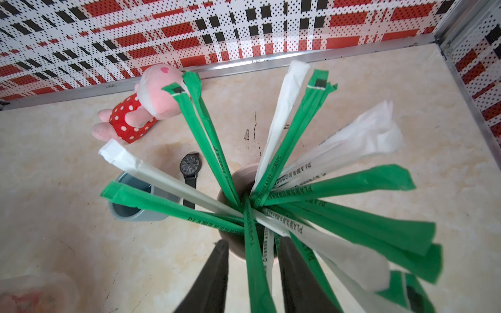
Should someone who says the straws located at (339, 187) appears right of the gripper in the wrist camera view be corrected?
No
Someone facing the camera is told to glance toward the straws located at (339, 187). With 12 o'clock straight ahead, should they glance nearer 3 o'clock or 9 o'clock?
9 o'clock
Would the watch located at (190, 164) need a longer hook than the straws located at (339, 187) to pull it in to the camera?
Yes
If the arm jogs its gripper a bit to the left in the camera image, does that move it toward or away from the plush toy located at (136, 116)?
Toward
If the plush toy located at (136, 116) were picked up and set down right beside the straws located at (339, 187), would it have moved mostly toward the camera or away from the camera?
Toward the camera
